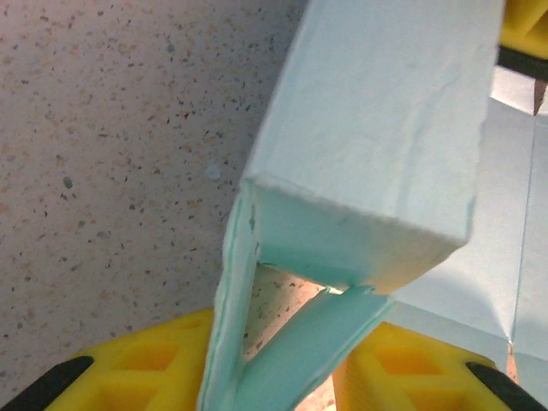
does pixel (226, 154) sit closer to the lens than the pale-green paper box at (377, 128) does
Write 1 for yes and 0 for no. 0
does pixel (62, 193) sit closer to the lens than pixel (455, 108) does
Write 1 for yes and 0 for no. 0
does pixel (7, 288) sit closer to the lens than pixel (131, 108) does
Write 1 for yes and 0 for no. 1
does pixel (406, 371) sit closer to the lens than pixel (497, 300) does
Write 1 for yes and 0 for no. 1
Measure the straight-line distance from pixel (62, 193) to the pale-green paper box at (377, 128). That's roughly 142 millimetres.
